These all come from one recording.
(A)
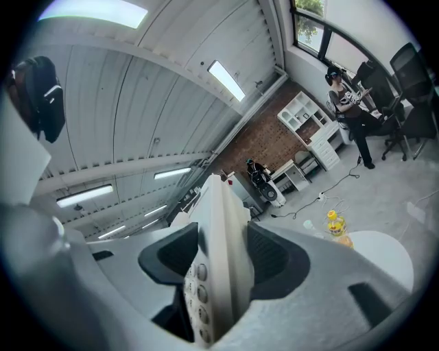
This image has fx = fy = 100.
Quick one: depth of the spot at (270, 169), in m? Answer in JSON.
{"estimate_m": 3.09}

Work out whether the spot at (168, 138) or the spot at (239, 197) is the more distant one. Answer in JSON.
{"estimate": "spot at (239, 197)"}

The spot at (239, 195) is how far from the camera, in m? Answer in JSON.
{"estimate_m": 3.14}

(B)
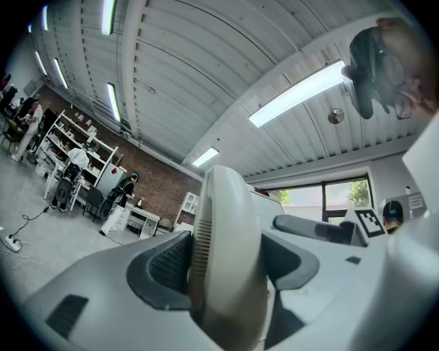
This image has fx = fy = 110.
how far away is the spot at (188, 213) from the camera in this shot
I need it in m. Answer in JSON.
{"estimate_m": 3.79}

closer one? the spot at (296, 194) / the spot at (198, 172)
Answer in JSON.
{"estimate": "spot at (296, 194)"}

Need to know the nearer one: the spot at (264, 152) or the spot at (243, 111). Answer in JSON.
{"estimate": "spot at (243, 111)"}

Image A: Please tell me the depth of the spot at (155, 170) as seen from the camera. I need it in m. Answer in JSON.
{"estimate_m": 2.68}

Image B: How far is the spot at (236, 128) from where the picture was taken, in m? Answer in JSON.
{"estimate_m": 1.90}

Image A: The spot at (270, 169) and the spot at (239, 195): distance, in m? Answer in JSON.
{"estimate_m": 1.26}

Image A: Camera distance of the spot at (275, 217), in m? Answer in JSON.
{"estimate_m": 2.11}

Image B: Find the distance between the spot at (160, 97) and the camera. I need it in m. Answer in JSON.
{"estimate_m": 1.70}

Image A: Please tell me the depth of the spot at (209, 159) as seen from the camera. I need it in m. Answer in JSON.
{"estimate_m": 3.81}

